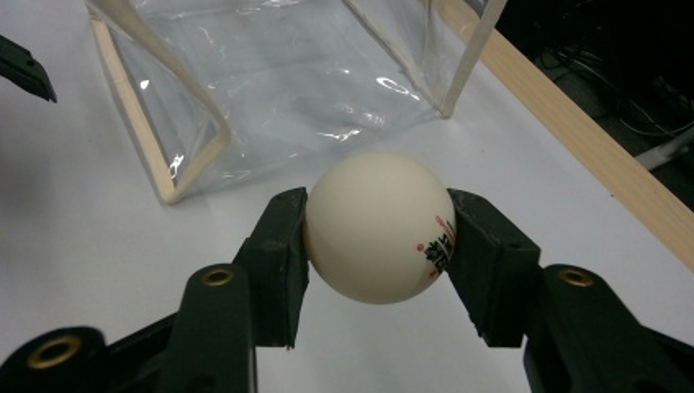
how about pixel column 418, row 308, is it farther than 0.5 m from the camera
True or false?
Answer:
false
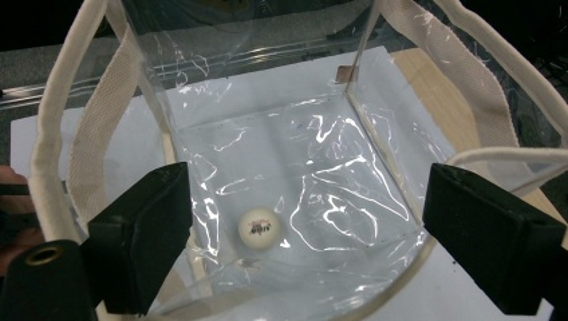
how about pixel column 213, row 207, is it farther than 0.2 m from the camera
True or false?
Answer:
true
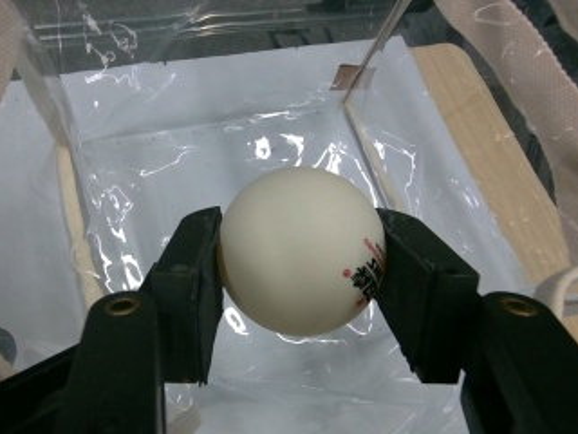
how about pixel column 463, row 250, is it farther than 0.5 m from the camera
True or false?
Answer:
false
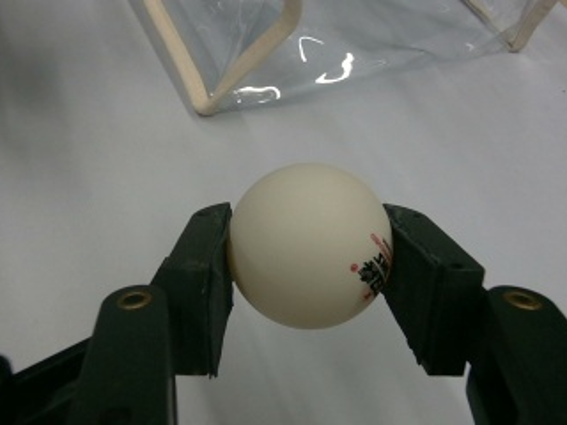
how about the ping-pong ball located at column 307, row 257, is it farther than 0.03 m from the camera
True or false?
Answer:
true
